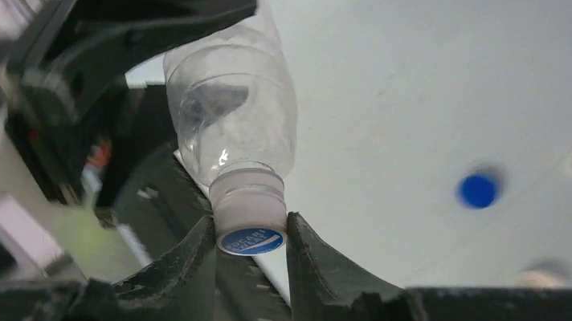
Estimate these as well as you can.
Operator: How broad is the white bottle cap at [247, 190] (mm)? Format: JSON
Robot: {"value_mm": 28}
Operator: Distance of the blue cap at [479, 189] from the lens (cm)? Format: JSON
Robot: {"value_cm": 30.1}
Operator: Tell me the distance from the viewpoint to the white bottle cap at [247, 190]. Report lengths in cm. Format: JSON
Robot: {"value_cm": 13.3}
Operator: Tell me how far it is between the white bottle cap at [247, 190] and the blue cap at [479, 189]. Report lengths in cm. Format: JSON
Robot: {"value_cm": 26.2}
